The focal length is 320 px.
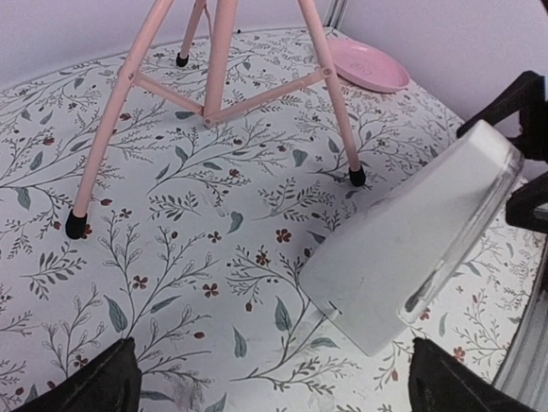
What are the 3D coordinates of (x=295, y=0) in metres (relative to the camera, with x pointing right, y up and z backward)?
(0.053, 0.494, -0.668)

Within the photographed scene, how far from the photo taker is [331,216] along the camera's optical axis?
0.352m

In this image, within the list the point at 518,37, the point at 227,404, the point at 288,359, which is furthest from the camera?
the point at 518,37

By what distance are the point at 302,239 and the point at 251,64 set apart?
0.351 metres

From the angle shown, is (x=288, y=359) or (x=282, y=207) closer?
(x=288, y=359)

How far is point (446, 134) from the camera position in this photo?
0.542 metres

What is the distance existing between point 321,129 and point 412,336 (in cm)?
29.9

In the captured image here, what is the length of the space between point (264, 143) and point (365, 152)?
0.147 m

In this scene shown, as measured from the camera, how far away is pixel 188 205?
12.53 inches

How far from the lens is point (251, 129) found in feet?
1.353

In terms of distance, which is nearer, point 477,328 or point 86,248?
point 86,248

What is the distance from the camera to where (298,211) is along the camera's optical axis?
346mm

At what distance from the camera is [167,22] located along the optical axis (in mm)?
519

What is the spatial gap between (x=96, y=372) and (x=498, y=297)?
430mm

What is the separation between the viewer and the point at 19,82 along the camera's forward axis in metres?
0.379

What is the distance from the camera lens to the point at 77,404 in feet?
0.189

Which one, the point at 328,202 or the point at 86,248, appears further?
the point at 328,202

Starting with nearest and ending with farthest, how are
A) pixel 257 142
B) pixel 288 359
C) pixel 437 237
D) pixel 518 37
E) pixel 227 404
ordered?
pixel 437 237
pixel 227 404
pixel 288 359
pixel 257 142
pixel 518 37

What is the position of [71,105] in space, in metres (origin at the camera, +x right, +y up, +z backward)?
(-0.281, 0.138, -0.370)

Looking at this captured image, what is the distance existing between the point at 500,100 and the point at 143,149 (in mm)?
353

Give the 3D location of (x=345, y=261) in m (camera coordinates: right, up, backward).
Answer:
(0.056, -0.043, -0.246)

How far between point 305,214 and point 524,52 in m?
0.591

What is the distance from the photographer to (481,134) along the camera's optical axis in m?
0.161
